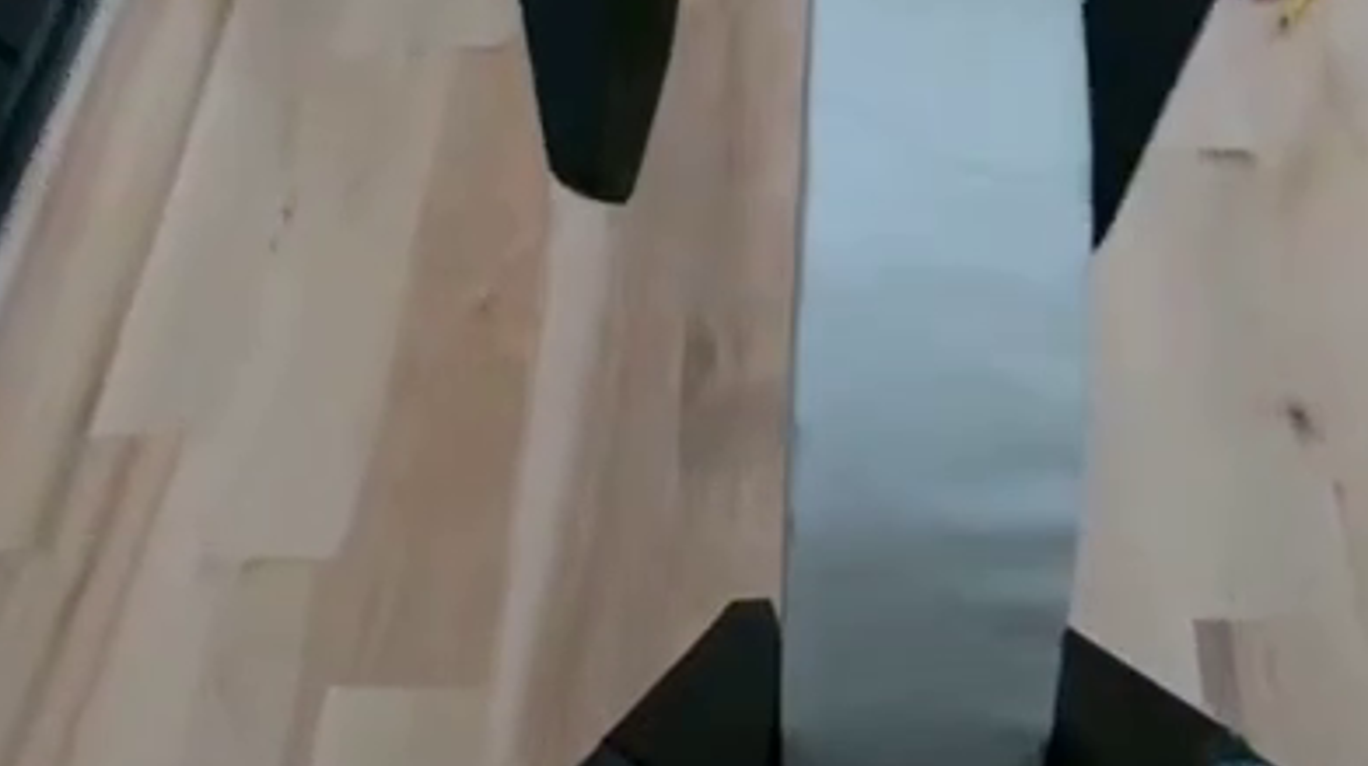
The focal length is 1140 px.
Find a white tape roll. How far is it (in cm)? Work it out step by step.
Location: (949, 222)
Endpoints: (795, 378), (1081, 391)
Size in the image = √((1081 − 795)² + (391 − 378)²) = 286 px
Physical size ≈ 1.8 cm
Depth = focal length × physical size ÷ size in the image = 1140 × 1.8 ÷ 286 = 7.2 cm
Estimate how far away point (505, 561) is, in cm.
30.5
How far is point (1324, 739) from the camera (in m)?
0.272
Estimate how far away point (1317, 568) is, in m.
0.292
